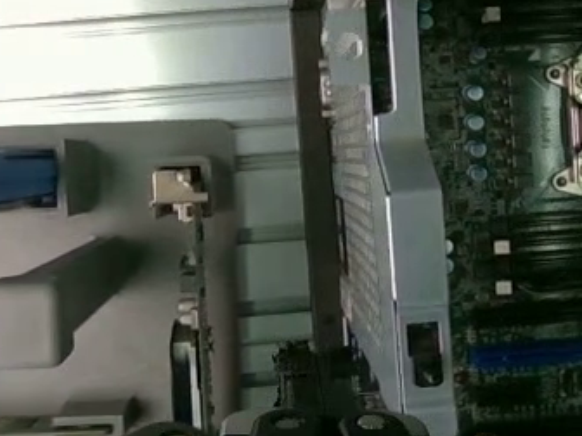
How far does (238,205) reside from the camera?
371mm

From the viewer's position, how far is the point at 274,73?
1.193 ft

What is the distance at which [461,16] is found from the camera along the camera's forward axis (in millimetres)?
342

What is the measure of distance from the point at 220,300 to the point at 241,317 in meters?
0.02

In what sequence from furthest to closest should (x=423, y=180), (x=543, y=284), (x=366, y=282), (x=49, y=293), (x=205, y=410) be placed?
(x=543, y=284) → (x=205, y=410) → (x=366, y=282) → (x=49, y=293) → (x=423, y=180)

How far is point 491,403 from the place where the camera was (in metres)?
0.37

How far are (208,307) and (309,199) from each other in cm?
8.0

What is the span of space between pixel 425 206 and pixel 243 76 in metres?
0.19

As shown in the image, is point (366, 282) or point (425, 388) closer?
point (425, 388)

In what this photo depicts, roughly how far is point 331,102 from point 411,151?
0.414ft

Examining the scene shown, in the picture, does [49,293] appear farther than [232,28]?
No

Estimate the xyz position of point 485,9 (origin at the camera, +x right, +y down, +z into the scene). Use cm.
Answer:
(9.5, -10.2, 32.9)

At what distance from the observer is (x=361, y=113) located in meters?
0.24

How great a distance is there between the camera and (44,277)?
233 millimetres

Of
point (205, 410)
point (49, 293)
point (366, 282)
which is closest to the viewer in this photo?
point (49, 293)

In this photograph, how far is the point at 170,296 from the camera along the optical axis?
37.0cm

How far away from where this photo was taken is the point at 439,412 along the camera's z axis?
0.21 meters

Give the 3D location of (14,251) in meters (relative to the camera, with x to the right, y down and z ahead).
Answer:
(-0.148, 0.018, 0.364)

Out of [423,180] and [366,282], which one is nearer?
[423,180]

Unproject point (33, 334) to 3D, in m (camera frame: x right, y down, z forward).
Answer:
(-0.085, 0.039, 0.227)

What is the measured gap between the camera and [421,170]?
0.21 meters

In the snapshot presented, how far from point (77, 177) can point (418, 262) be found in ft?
0.66

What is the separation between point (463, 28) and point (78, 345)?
0.26 metres
